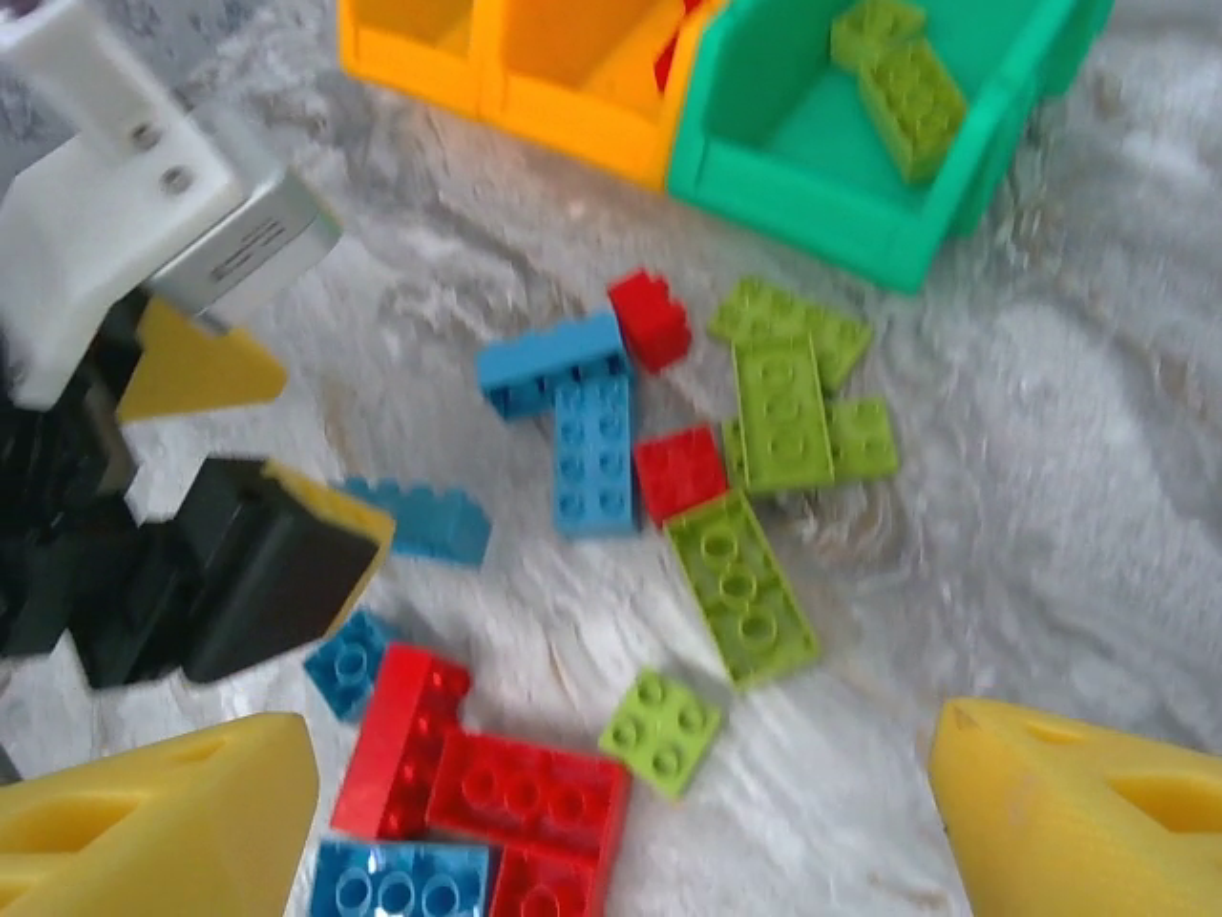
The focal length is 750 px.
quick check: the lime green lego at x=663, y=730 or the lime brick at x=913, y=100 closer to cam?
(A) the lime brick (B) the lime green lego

(B) the lime green lego

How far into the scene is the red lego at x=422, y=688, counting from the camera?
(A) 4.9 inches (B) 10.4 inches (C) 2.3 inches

(B) 10.4 inches

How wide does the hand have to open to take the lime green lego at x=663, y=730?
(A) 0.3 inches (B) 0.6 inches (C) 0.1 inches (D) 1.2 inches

(D) 1.2 inches

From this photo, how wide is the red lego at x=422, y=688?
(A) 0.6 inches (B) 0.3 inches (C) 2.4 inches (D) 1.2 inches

(D) 1.2 inches

